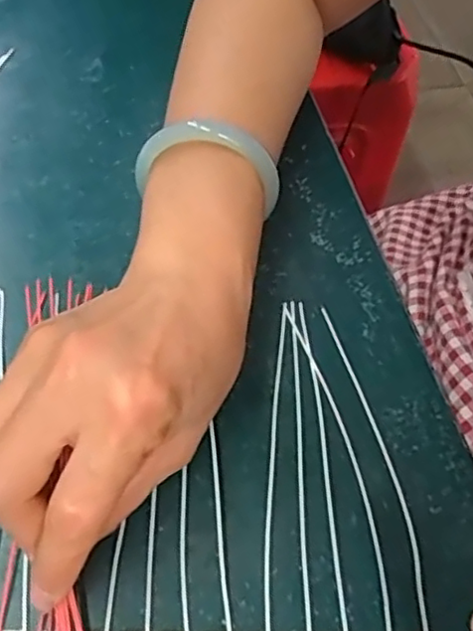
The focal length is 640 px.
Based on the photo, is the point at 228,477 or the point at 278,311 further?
the point at 278,311

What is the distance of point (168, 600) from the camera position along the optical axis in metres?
0.258

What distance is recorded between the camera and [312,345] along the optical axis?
31.2cm

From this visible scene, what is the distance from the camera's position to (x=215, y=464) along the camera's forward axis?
0.929ft

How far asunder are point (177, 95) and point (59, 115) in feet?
0.287

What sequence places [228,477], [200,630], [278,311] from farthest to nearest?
[278,311] > [228,477] > [200,630]

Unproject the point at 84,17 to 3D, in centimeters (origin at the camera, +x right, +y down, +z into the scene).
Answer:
(-10.2, -20.1, 40.7)

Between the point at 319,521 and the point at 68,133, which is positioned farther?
the point at 68,133

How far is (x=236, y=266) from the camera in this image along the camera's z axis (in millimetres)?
274

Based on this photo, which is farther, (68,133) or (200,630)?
(68,133)

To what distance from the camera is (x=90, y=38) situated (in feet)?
1.299

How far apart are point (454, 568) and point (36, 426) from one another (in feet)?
0.581

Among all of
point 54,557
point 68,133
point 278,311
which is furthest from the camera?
point 68,133

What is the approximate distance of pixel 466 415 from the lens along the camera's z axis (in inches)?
13.56

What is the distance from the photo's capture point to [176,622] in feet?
0.835

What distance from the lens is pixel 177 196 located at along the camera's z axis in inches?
10.98

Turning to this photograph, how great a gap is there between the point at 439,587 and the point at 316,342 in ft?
0.362

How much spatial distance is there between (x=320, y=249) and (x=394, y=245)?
11.9 centimetres

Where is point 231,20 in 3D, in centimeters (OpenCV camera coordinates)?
(-0.3, -15.3, 31.8)

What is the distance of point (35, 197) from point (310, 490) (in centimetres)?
20.1

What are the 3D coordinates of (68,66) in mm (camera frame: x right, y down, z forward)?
(-105, -156, 380)

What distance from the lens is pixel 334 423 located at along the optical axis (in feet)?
0.969

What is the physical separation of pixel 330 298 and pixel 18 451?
173mm
